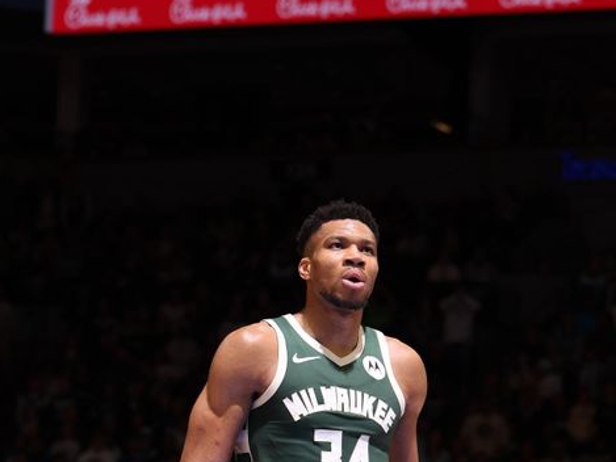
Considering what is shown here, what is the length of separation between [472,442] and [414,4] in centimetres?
828

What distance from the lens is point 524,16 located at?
25.3 metres

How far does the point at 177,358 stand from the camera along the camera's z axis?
19755 mm

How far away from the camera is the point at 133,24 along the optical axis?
24.5 meters

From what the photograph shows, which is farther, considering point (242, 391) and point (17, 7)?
point (17, 7)

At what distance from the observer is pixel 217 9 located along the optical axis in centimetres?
2422

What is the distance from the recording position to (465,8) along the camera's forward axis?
22.9 meters

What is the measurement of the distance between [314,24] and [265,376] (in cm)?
2170

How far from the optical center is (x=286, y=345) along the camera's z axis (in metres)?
5.10

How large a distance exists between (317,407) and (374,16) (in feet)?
60.9

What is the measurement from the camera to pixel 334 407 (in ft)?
16.5

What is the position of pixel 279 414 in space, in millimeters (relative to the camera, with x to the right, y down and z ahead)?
(-84, 534, 5023)

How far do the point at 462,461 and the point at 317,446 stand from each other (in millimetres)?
11104

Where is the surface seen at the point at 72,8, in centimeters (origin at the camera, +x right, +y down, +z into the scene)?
(-337, -319, 2498)

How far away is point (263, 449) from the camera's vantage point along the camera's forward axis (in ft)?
16.5

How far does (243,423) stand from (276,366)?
0.20m

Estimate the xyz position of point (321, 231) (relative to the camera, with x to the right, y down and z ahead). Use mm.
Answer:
(40, 2, 5196)

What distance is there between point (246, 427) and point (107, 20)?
2005cm

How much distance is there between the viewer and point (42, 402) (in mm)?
19167
